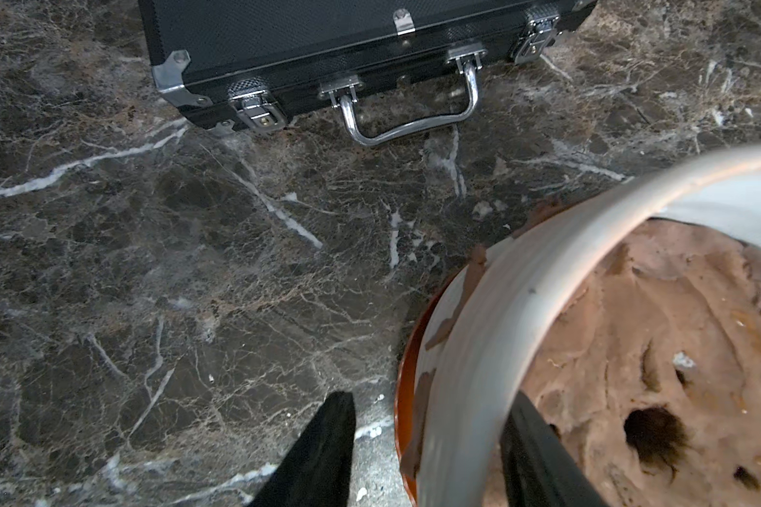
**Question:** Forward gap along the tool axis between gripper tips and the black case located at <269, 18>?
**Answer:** 16.6 centimeters.

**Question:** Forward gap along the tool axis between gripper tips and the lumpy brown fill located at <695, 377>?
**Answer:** 2.8 centimeters.

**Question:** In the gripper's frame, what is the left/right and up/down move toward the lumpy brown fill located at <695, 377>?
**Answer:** Right 10.8 centimeters / down 2.4 centimeters.

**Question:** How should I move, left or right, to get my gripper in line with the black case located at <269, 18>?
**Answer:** Left.

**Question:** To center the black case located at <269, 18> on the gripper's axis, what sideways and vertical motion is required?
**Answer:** Left 9.4 centimeters / up 10.0 centimeters.

